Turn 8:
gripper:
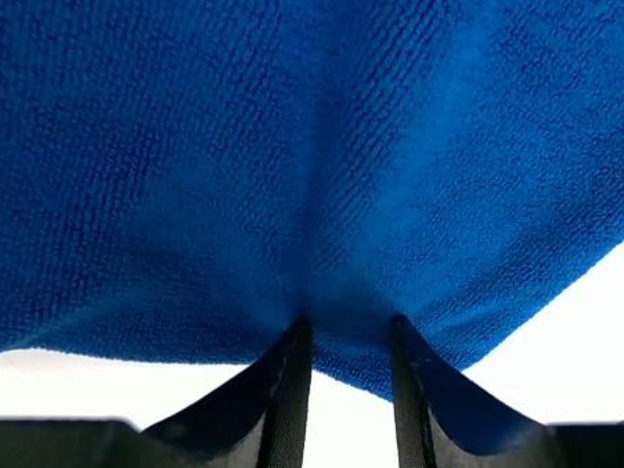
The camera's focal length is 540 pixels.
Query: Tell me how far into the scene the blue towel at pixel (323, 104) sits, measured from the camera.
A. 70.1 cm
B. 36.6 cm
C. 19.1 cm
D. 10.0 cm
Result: D. 10.0 cm
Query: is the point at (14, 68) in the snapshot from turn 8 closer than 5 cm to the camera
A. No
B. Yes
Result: A. No
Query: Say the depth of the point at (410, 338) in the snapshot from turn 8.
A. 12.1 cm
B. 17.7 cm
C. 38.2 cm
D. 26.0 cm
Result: A. 12.1 cm
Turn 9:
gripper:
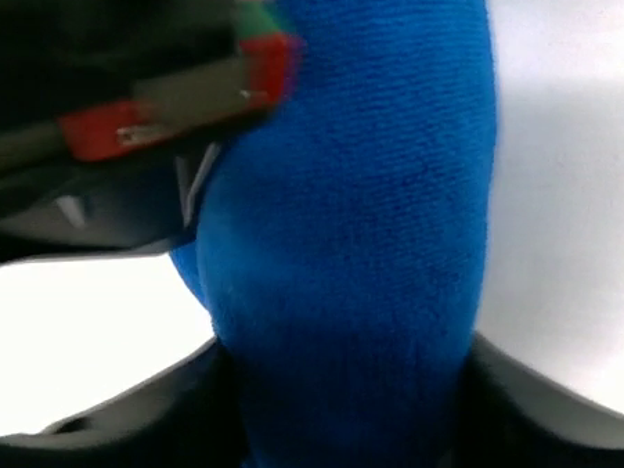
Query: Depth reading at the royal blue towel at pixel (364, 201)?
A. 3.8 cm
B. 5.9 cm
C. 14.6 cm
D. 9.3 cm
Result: D. 9.3 cm
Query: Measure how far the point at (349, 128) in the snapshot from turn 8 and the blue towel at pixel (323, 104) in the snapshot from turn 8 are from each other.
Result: 0.7 cm
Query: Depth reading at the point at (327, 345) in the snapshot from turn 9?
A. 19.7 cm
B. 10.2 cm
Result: B. 10.2 cm
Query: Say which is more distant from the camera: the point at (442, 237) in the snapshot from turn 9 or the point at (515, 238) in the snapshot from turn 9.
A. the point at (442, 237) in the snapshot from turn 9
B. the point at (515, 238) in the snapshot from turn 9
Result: B. the point at (515, 238) in the snapshot from turn 9
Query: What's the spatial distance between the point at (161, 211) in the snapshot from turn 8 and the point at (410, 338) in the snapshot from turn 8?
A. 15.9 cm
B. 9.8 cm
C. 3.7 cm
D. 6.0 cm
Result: D. 6.0 cm
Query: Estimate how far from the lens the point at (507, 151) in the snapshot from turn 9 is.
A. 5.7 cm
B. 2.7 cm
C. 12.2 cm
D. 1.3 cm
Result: C. 12.2 cm
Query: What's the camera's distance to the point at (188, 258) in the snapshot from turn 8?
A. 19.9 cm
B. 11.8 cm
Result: B. 11.8 cm
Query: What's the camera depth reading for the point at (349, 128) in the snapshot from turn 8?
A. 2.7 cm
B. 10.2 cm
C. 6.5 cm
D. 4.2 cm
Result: B. 10.2 cm
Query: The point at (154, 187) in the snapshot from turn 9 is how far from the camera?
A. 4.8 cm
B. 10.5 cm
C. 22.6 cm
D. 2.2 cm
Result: B. 10.5 cm
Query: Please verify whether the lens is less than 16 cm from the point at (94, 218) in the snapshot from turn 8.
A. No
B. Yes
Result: B. Yes
